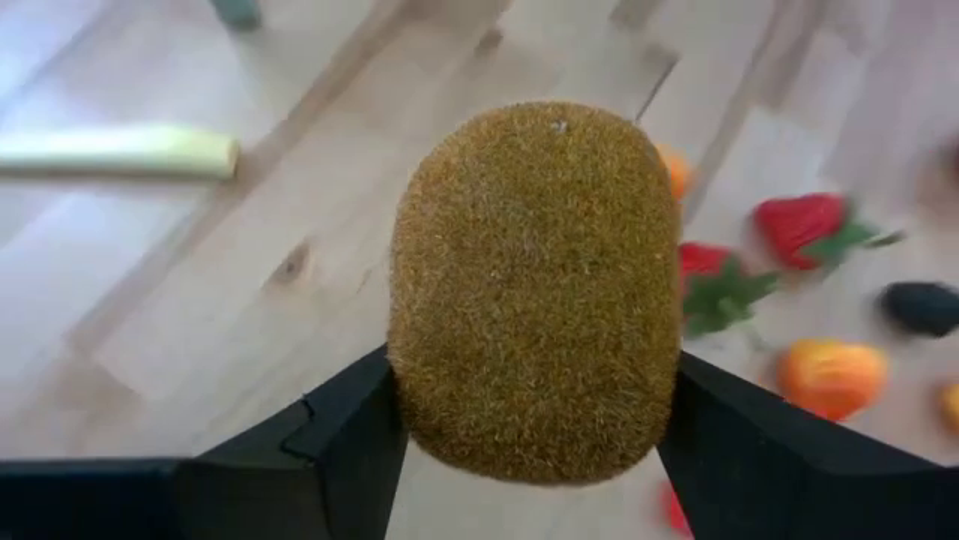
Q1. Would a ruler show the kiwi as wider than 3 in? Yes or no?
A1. No

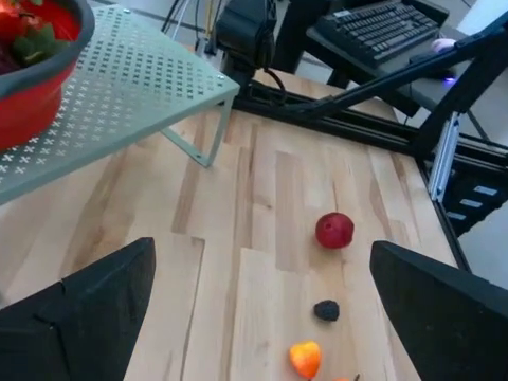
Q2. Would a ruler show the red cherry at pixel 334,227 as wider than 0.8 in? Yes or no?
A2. Yes

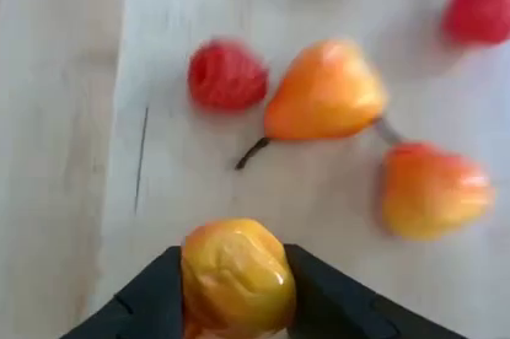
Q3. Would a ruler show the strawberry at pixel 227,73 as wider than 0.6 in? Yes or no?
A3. Yes

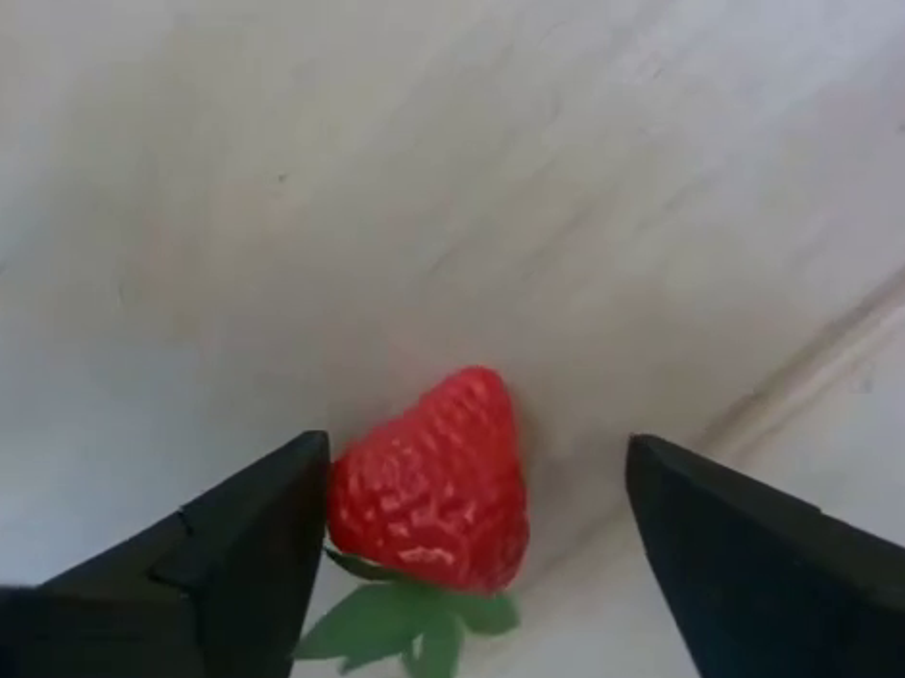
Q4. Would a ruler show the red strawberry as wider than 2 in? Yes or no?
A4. No

